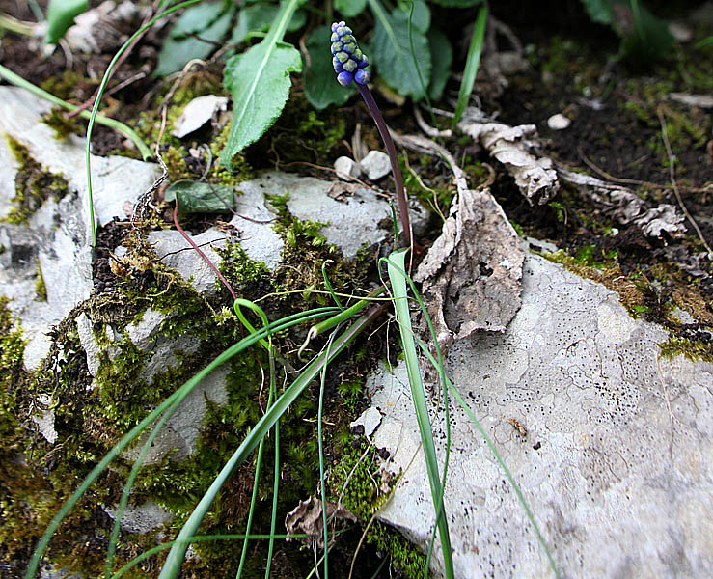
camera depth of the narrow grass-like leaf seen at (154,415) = 183mm
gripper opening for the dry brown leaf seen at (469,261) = 40mm
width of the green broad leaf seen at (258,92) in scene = 25mm
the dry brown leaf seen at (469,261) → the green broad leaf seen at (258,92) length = 105mm
